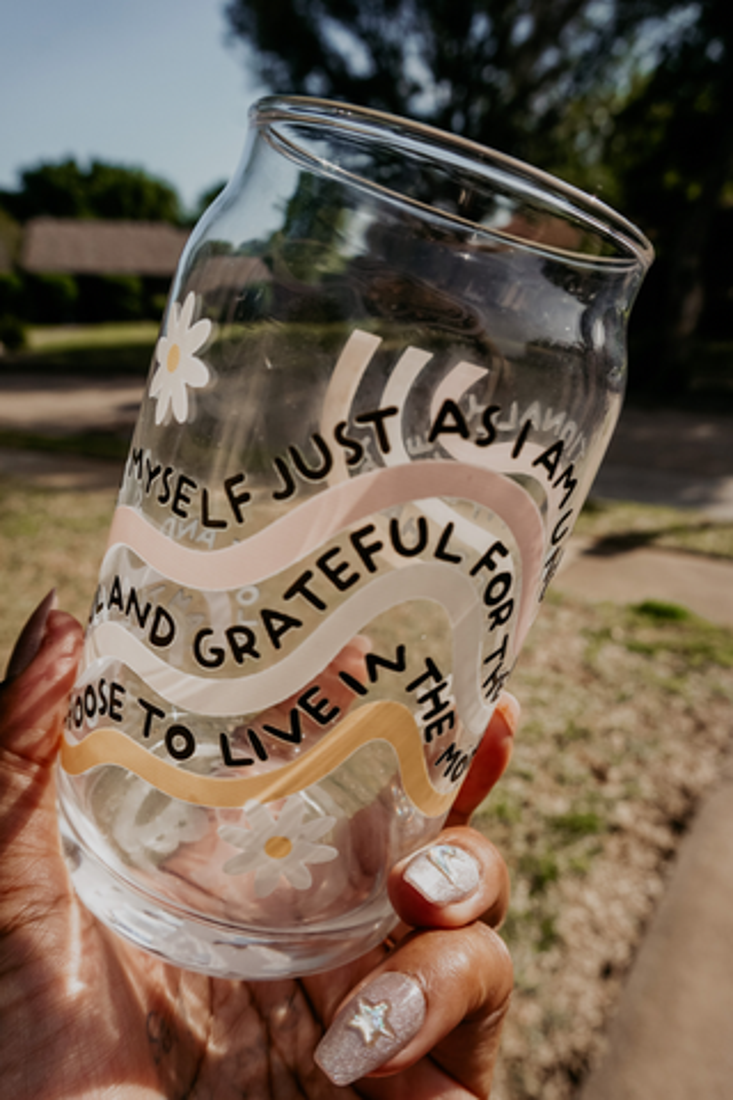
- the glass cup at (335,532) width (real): 65 mm
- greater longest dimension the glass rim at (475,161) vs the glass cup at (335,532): The glass cup
